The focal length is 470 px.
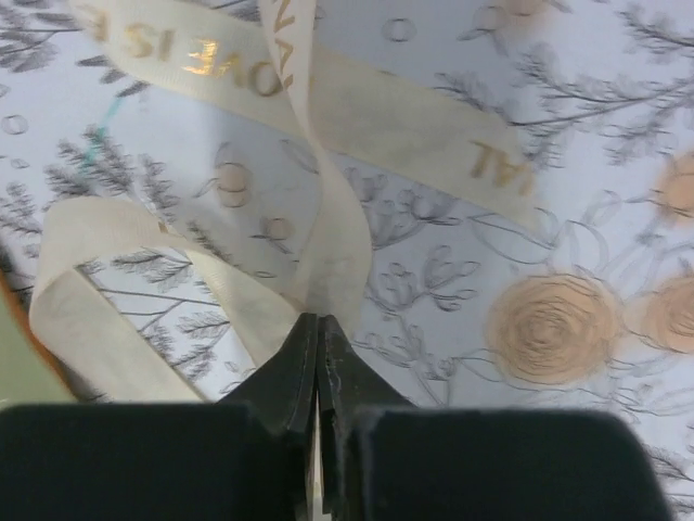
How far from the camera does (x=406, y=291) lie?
146mm

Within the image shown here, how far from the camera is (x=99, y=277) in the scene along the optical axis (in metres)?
0.150

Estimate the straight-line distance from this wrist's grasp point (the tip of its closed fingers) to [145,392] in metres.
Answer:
0.071

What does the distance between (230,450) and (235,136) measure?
0.114 m

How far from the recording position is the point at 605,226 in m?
0.136

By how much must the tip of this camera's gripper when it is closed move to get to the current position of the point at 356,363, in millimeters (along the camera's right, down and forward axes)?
(11, 2, -48)

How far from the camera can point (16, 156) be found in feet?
0.452

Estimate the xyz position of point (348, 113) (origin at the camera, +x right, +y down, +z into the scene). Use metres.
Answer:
(0.000, -0.040, 0.129)

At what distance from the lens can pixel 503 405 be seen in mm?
157

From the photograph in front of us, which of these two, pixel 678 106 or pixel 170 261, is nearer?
pixel 678 106

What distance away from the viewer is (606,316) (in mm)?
145

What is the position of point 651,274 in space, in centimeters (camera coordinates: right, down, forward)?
(8.8, 0.4, 13.9)

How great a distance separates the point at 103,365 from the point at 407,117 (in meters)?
0.133

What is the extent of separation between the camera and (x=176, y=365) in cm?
16.0

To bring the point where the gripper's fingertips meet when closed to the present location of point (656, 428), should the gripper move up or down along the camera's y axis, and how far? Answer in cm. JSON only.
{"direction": "down", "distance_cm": 3.5}

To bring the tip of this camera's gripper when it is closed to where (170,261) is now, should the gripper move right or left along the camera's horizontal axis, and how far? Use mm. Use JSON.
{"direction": "left", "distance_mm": 47}

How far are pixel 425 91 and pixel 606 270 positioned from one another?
0.242 feet

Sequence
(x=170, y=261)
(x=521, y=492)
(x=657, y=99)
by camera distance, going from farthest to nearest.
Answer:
(x=170, y=261), (x=657, y=99), (x=521, y=492)

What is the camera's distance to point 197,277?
0.148 meters

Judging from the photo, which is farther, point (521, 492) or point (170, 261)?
point (170, 261)

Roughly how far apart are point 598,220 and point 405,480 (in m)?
0.126

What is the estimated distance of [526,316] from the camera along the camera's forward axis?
14.6 centimetres

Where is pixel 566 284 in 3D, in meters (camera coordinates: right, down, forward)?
(0.065, 0.007, 0.142)

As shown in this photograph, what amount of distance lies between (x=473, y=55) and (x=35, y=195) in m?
0.136

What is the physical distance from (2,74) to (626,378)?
0.688ft

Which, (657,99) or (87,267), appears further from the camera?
(87,267)

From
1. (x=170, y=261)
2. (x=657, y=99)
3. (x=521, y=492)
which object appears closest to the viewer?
(x=521, y=492)
